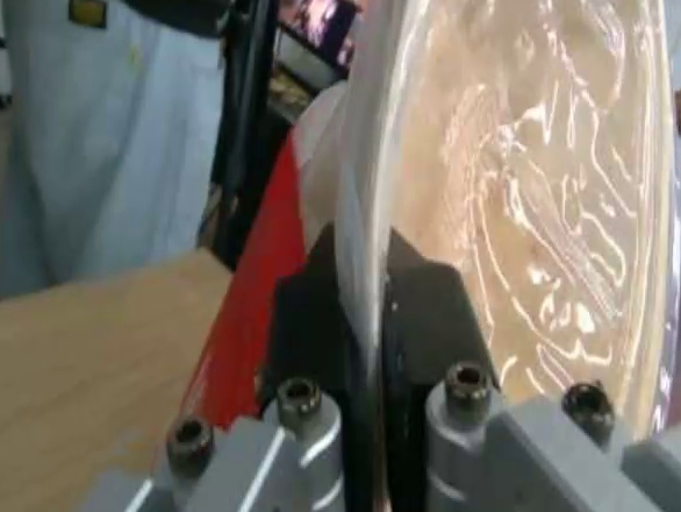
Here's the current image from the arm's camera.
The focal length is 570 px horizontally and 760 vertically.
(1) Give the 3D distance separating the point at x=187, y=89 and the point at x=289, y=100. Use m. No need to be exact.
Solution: approx 0.56 m
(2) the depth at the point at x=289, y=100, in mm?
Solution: Looks like 1361 mm.
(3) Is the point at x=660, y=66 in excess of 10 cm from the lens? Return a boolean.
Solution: True
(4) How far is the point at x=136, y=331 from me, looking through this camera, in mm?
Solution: It's roughly 498 mm from the lens.
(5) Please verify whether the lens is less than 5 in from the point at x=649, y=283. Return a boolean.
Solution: False
